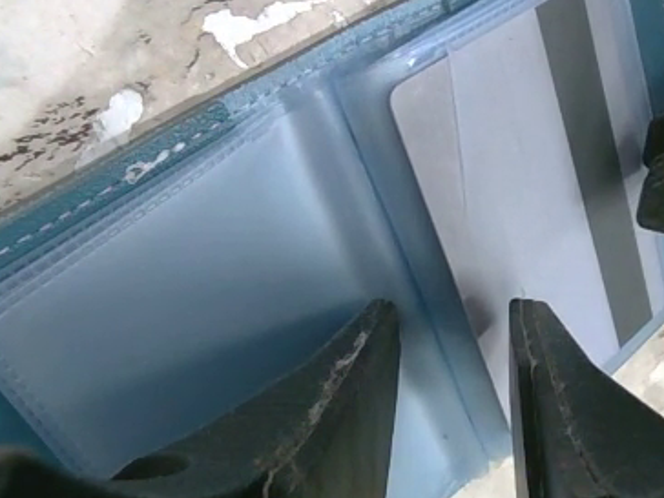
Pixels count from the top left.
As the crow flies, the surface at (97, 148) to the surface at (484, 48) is 68 millimetres.
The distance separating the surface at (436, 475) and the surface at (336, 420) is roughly 90 millimetres.
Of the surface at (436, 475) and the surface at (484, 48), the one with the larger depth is the surface at (436, 475).
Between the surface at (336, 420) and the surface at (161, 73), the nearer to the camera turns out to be the surface at (336, 420).
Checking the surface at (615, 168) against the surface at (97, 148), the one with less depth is the surface at (97, 148).
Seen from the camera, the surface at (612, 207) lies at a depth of 168 millimetres.
